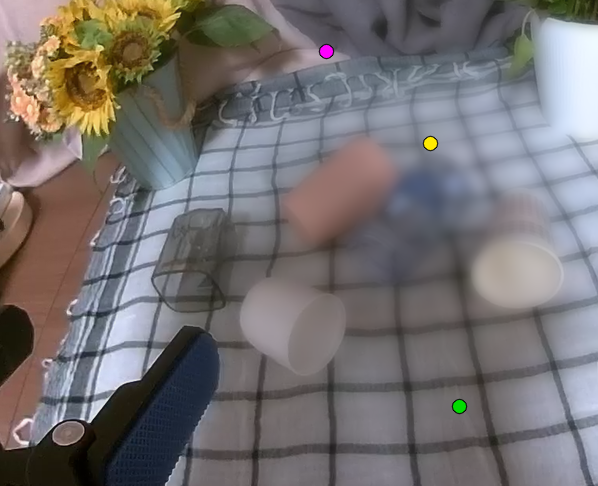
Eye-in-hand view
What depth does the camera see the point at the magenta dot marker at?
69.3 cm
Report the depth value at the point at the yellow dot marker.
55.9 cm
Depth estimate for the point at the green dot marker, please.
33.1 cm
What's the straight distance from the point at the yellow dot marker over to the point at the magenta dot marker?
24.6 cm
